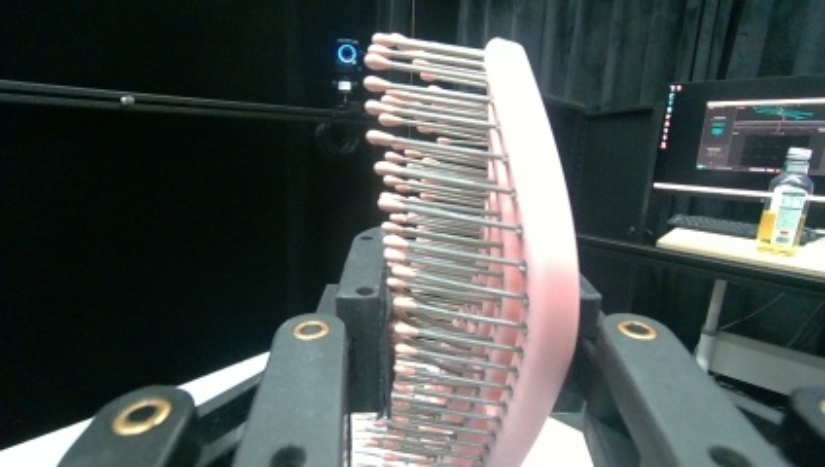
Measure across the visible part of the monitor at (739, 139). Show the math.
True span ≈ 33.0 cm
Edges: (739, 80), (739, 191)
Apparent span = 191 - 80 = 111 px
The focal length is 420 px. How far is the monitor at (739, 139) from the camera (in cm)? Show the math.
Distance from the camera = focal length × true span / apparent span = 420 × 33.0 / 111 = 124.9 cm
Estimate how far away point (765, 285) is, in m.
0.847
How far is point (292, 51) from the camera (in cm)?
120.8
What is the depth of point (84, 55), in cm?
85.4
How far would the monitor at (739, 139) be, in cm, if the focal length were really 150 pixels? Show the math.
Distance from the camera = focal length × true span / apparent span = 150 × 33.0 / 111 = 44.6 cm
